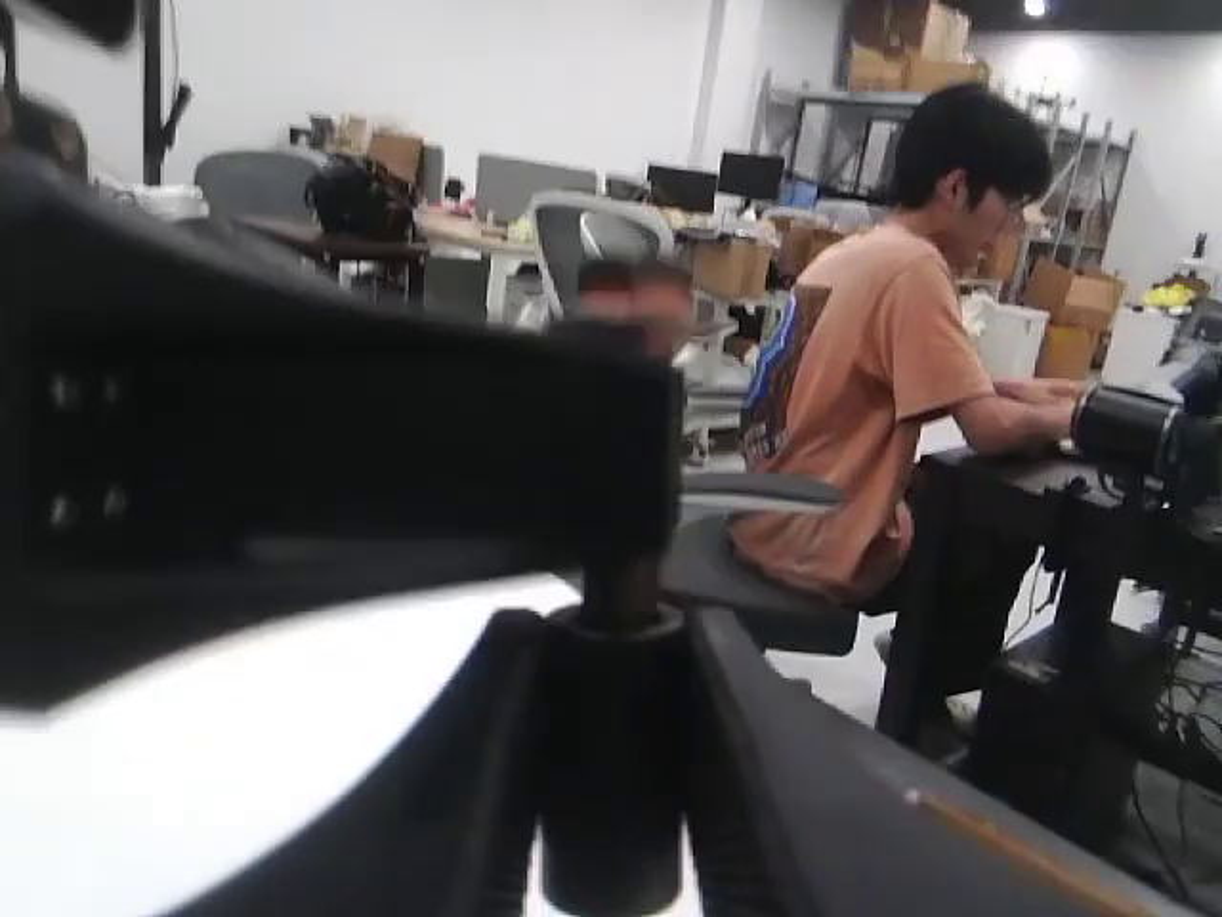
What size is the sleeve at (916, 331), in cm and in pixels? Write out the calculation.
Physical size ≈ 20.8 cm
Edges: (895, 277), (948, 412)
Size in the image = sqrt((948 - 895)^2 + (412 - 277)^2) = 145 px
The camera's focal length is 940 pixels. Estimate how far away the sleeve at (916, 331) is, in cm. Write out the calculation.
Depth = focal length * physical size / size in the image = 940 * 20.8 / 145 = 134.8 cm
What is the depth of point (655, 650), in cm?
10.5
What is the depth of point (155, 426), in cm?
10.6
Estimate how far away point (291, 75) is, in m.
3.848
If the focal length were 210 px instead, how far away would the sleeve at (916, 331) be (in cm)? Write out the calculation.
Depth = focal length * physical size / size in the image = 210 * 20.8 / 145 = 30.1 cm
